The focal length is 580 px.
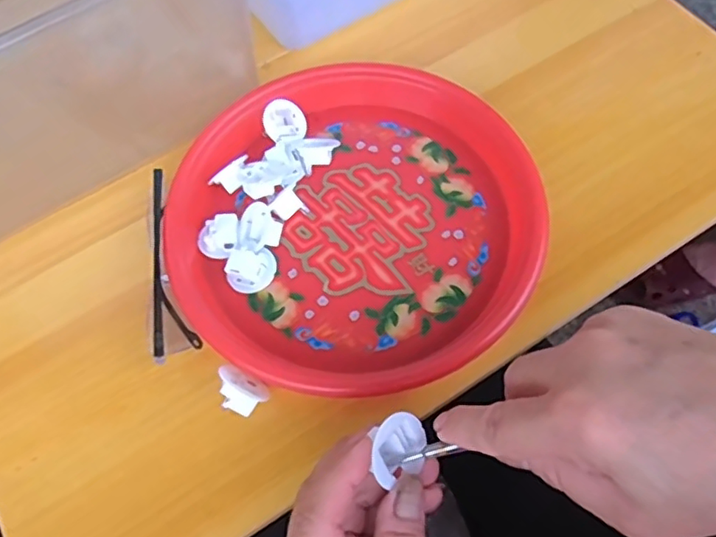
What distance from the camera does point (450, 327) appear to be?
0.36m

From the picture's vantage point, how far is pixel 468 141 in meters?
0.41

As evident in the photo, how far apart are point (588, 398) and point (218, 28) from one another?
37.3cm

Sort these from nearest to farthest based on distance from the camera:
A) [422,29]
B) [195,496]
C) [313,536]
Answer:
[313,536] → [195,496] → [422,29]

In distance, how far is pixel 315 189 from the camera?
16.21 inches

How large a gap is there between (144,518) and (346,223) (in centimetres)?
21.6

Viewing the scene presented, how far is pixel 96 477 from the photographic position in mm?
336

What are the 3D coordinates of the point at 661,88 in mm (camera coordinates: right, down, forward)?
(235, -139, 454)

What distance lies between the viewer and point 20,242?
40.5 centimetres

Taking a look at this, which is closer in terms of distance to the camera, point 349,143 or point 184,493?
point 184,493

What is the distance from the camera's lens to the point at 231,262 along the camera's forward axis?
0.37 meters

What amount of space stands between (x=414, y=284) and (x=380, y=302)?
25 mm

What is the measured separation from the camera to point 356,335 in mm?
362

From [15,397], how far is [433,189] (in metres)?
0.30

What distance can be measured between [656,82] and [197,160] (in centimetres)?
35.4

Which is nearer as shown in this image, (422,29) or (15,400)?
(15,400)

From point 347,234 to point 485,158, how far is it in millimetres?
110

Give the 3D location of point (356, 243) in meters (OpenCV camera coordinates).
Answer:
(-0.001, -0.017, 0.390)

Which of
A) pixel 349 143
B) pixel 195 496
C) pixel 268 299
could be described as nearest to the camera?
pixel 195 496

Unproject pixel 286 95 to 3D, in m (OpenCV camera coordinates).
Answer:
(-0.052, -0.125, 0.423)

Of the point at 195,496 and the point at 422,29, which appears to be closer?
the point at 195,496

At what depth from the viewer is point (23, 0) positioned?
530 millimetres

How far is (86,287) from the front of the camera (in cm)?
39.0
